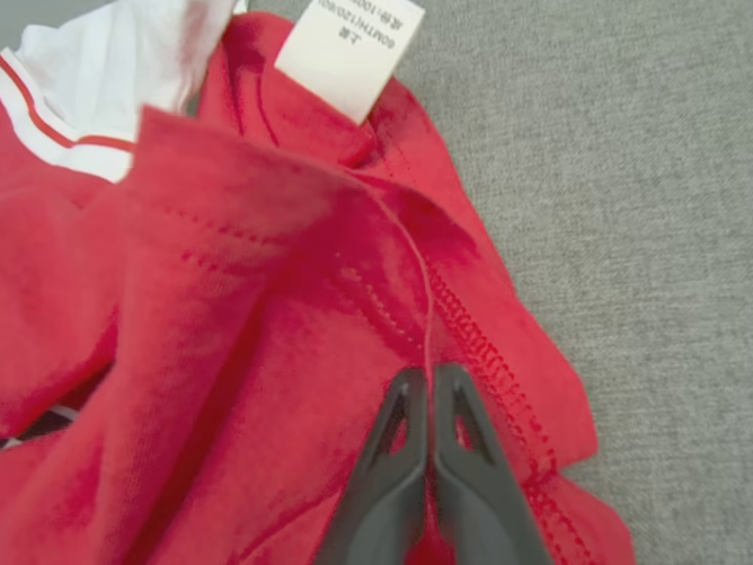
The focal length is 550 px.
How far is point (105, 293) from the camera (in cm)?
12.6
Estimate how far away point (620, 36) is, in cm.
15.9
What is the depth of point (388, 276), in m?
0.12
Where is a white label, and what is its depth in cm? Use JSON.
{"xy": [352, 41], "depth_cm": 13.9}
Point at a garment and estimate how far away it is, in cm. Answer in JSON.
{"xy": [82, 329], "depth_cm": 12.6}
